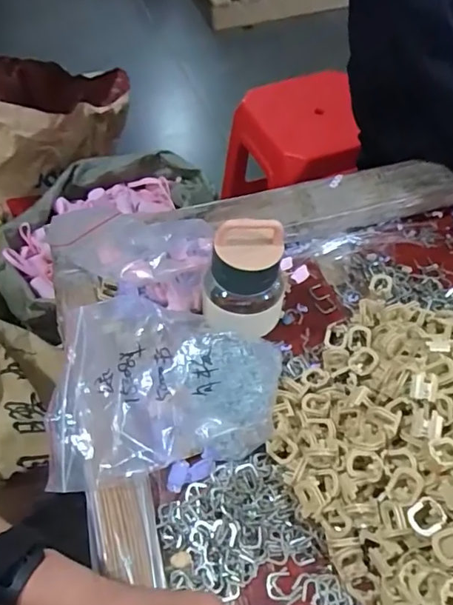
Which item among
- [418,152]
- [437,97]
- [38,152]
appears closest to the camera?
[437,97]

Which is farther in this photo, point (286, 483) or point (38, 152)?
point (38, 152)

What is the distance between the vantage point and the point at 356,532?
376 mm

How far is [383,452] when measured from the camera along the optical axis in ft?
1.247

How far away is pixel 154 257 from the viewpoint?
0.457 meters

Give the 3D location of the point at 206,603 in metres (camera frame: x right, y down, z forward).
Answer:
(-0.012, 0.178, 0.291)

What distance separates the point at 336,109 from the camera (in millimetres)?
1112

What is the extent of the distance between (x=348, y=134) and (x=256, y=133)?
0.693ft

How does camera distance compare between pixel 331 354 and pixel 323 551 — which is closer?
pixel 323 551

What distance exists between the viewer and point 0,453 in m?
0.674

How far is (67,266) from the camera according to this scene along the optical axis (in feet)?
1.765

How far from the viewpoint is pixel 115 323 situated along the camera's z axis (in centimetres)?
48.8

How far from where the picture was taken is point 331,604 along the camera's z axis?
364 mm

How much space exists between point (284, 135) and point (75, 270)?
0.798 m

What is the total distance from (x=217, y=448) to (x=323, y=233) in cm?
28.2

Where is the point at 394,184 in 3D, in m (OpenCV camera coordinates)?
(0.193, -0.136, 0.603)

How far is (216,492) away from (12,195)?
2.984 feet

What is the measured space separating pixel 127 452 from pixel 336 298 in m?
0.275

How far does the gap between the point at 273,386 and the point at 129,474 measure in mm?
147

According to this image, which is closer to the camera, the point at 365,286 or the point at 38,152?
the point at 365,286

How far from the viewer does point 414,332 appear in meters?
0.469

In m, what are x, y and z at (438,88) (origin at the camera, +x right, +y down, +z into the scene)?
(0.213, -0.215, 0.533)

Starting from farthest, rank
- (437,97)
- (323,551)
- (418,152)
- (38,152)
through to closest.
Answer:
(38,152)
(418,152)
(437,97)
(323,551)
